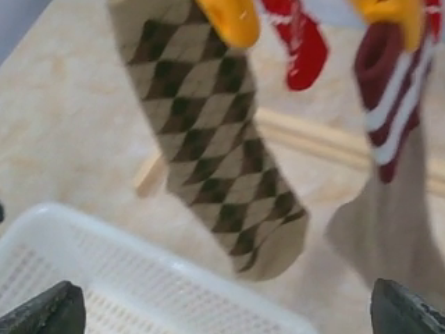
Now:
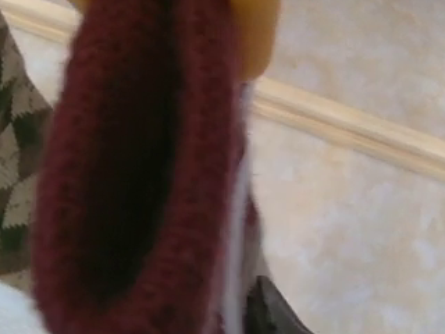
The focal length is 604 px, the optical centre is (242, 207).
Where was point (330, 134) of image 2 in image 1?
out of view
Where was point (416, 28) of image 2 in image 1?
out of view
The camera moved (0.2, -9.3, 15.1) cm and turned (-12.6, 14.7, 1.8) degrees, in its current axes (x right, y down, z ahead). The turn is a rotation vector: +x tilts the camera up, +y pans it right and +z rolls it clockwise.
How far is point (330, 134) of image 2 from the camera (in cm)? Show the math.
Same point in image 1: out of view, so can't triangulate
Estimated depth ≈ 48.9 cm
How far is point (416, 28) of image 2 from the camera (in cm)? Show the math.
Same point in image 1: out of view, so can't triangulate
Estimated depth ≈ 53.7 cm
